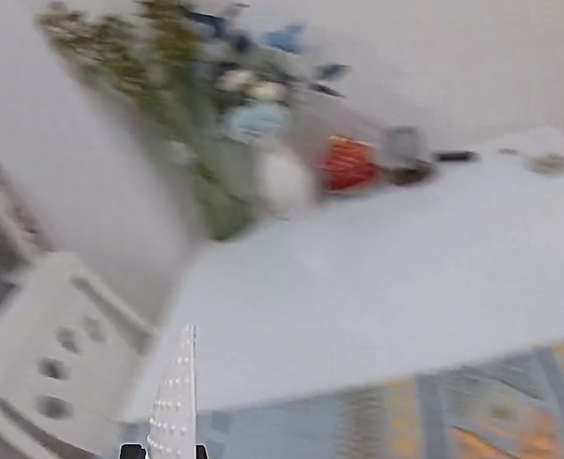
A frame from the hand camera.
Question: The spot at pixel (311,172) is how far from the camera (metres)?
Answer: 0.904

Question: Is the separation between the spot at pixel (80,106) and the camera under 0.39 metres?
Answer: no

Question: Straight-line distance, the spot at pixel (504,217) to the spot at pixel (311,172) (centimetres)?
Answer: 37.6

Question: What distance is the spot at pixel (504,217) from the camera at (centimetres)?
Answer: 64.0

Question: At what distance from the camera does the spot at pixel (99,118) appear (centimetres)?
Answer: 74.4

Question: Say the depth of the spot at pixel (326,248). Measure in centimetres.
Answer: 73.5

